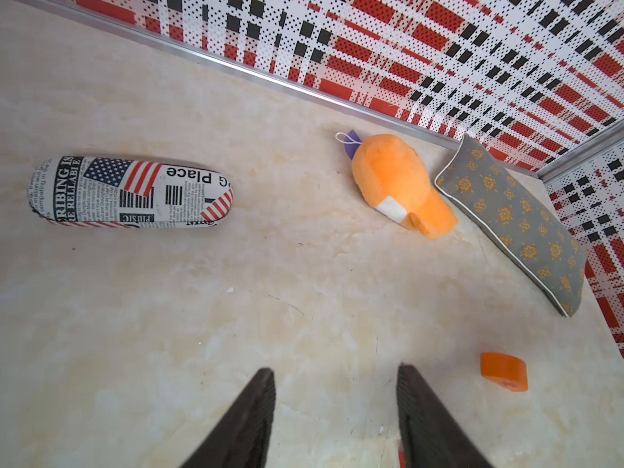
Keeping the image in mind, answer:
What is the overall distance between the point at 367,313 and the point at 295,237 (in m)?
0.133

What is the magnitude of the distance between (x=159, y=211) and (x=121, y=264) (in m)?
0.058

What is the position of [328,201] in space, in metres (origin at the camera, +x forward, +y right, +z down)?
(0.388, 0.026, -0.045)

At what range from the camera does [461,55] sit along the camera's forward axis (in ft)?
1.509

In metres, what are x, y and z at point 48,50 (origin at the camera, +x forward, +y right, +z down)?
(0.332, -0.303, -0.200)

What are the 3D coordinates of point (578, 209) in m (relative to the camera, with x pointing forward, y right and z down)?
(0.650, 0.726, -0.063)

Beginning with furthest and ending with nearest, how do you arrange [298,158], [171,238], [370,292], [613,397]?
1. [613,397]
2. [298,158]
3. [370,292]
4. [171,238]

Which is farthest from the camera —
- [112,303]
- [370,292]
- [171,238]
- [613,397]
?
[613,397]

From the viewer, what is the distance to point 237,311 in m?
0.289

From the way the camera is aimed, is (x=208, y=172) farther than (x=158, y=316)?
Yes

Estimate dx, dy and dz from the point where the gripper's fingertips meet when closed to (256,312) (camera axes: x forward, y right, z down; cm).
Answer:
(20.0, -6.8, 3.0)

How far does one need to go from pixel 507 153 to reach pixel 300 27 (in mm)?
609

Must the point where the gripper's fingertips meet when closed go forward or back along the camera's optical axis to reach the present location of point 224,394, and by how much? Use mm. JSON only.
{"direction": "forward", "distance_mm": 162}

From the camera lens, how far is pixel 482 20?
407 millimetres

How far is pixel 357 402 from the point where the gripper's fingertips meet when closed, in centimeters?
23.9

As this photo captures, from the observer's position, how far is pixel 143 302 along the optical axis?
0.265 m

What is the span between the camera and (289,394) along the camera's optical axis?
275 millimetres

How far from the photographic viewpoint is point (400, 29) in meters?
0.423

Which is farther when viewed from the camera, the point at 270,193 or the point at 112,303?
the point at 270,193

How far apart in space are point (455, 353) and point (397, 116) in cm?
46.1

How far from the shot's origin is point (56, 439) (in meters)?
0.215

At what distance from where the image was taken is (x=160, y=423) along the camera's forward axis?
0.235 meters

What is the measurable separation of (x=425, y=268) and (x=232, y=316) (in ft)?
0.953

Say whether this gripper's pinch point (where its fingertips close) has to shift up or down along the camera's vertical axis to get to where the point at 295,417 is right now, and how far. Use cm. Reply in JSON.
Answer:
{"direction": "down", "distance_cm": 12.3}

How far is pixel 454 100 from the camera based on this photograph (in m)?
0.547

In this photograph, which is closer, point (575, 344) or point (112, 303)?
point (112, 303)

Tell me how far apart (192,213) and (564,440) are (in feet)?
1.980
